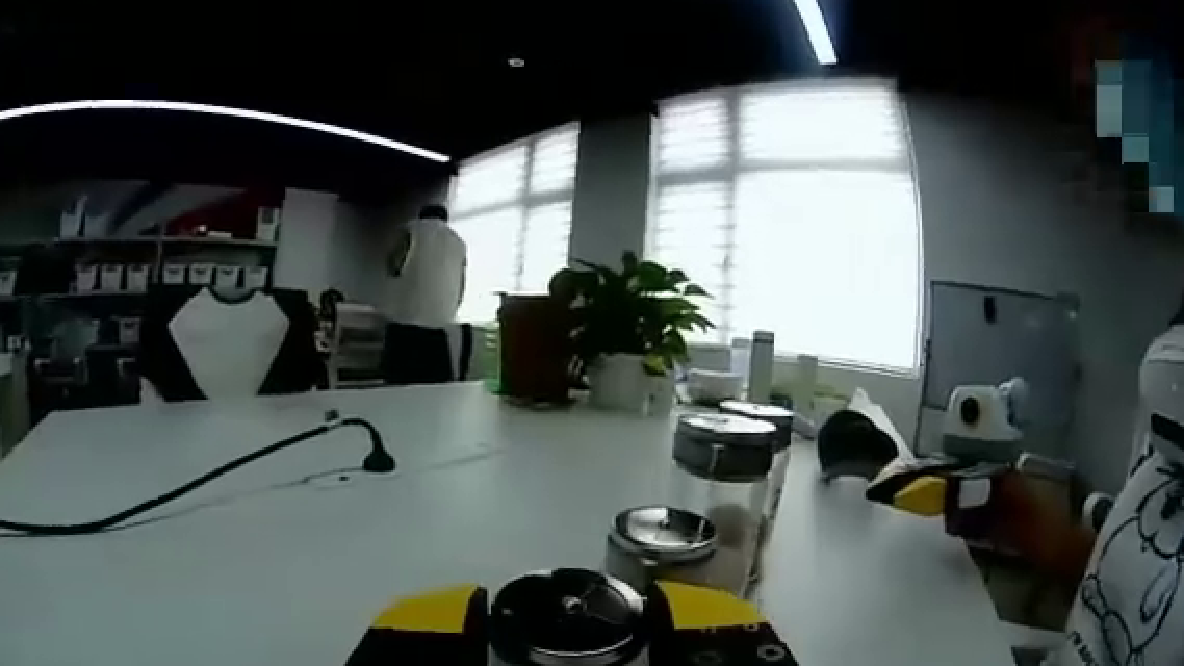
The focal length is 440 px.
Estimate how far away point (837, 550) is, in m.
0.32
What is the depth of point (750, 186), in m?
2.31
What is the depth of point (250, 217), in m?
3.64
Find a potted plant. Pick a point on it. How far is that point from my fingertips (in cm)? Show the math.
Where the fingertips would meet: at (562, 562), depth ≈ 12.4 cm
Potted plant: at (633, 311), depth ≈ 96.7 cm
Ahead = object depth − fingertip depth = 96.7 − 12.4 = 84.3 cm
Right of the fingertips ≈ 14.4 cm
Down from the fingertips ≈ -23.8 cm
Straight-line distance = √(ahead² + right² + down²) = √(84.3² + 14.4² + (-23.8)²) = 88.8 cm
